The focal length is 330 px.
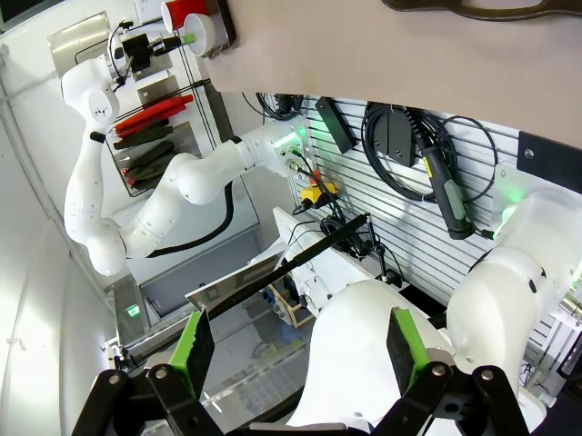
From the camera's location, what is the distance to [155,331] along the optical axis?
3573mm

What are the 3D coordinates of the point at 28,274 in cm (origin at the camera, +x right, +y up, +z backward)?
(-245.3, -45.7, -232.7)

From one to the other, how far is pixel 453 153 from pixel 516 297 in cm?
31.5

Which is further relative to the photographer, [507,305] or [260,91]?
[260,91]

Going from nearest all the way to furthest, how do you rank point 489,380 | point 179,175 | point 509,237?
point 489,380 < point 509,237 < point 179,175

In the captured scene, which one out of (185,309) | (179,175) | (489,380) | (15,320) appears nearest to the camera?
(489,380)

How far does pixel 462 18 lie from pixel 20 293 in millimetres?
3077

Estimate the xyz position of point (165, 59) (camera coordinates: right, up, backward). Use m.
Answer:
(-1.747, 2.273, -3.867)

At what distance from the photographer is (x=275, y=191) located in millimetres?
3884

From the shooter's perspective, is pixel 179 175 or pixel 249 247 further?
pixel 249 247

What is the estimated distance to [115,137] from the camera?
3.934 m

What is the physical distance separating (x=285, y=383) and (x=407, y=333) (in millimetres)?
3954

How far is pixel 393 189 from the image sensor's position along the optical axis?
71.9 cm

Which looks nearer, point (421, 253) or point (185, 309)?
point (421, 253)

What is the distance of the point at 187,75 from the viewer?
4102 mm

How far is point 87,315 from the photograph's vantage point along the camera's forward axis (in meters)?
3.198

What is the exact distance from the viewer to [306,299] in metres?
1.528

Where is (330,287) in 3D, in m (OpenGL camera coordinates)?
(0.138, -0.226, -1.181)

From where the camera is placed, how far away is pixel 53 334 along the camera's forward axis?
2.146m

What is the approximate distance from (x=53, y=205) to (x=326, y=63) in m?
4.717

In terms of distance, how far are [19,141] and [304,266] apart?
438.4cm

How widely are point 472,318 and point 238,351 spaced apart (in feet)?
13.138

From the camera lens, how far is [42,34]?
9.473 ft
